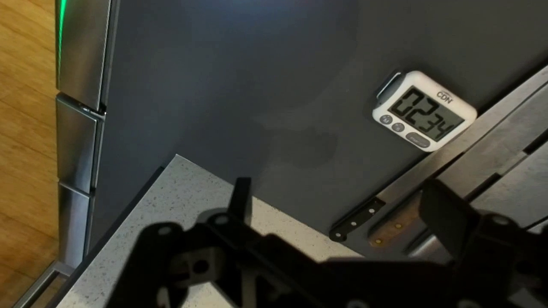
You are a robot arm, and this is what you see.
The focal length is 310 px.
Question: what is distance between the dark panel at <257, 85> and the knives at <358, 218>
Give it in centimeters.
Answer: Best guess: 22.5 centimeters.

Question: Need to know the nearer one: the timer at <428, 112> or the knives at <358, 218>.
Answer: The closer one is the timer.

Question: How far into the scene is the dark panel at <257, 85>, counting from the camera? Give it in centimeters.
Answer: 35.7 centimeters.

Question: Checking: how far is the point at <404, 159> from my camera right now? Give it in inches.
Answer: Looks like 14.4 inches.

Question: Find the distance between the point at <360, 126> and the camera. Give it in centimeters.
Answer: Estimated at 35.5 centimeters.

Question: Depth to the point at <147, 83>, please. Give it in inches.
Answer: The point at <147, 83> sits about 15.7 inches away.

